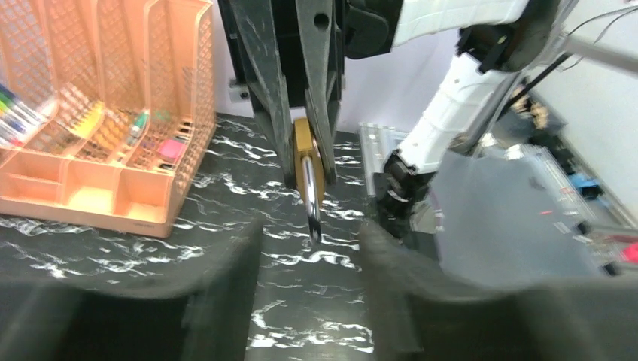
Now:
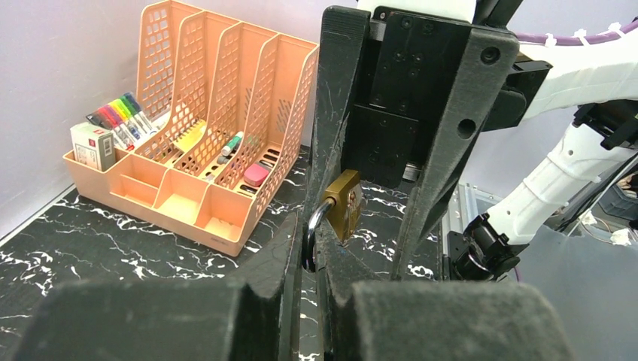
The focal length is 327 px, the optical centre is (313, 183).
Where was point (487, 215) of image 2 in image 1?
[399, 150]
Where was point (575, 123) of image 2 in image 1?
[457, 54]
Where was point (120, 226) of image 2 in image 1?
[27, 233]
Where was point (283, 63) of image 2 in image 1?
[177, 27]
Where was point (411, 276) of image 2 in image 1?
[340, 220]
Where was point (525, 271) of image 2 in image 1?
[441, 196]
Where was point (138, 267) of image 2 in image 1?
[58, 270]
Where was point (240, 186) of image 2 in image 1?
[159, 166]
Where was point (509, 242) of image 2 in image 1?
[419, 172]
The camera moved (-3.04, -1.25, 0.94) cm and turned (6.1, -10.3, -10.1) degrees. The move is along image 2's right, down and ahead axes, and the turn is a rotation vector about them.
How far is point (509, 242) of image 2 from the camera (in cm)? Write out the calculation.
In image 1: (419, 172)
Lens distortion: small
Without the rotation = (419, 172) rotated by (-6.1, 10.3, 10.1) degrees = (486, 233)
Disparity in x = 486 - 509 = -23 px
Pixels from centre = 486 - 313 = 173 px
Depth = (focal length * move right - pixels from centre * move ahead) / disparity = (327 * (-3.04) - 173 * 0.94) / (-23) = (-994.08 - 162.62) / (-23) = -1156.7 / (-23) = 50.3 cm
